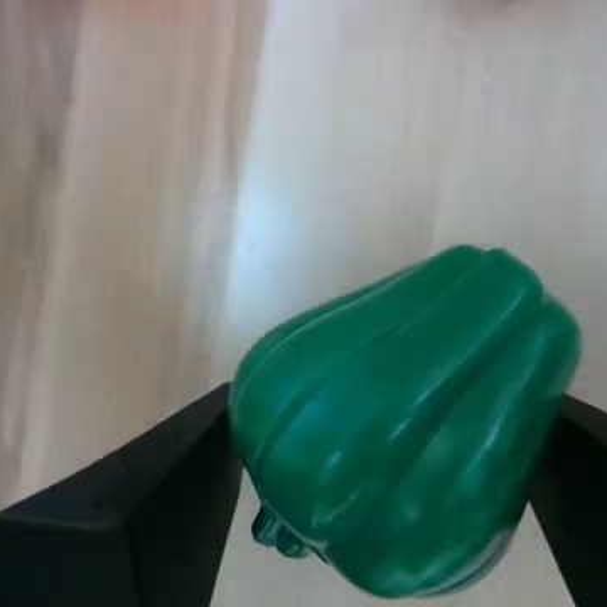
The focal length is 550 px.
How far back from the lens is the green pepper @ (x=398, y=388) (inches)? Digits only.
3.0
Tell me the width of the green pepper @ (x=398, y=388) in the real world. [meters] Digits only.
0.046
